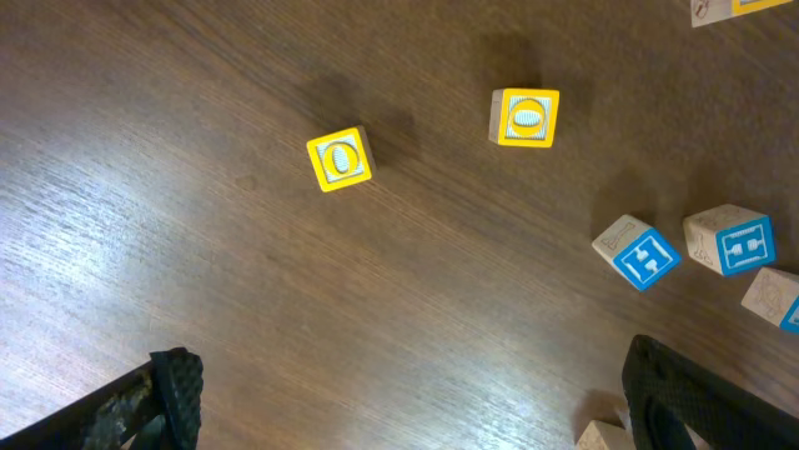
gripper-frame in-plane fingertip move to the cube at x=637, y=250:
14 centimetres to the right, 5 centimetres down
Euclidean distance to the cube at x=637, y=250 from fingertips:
20 centimetres
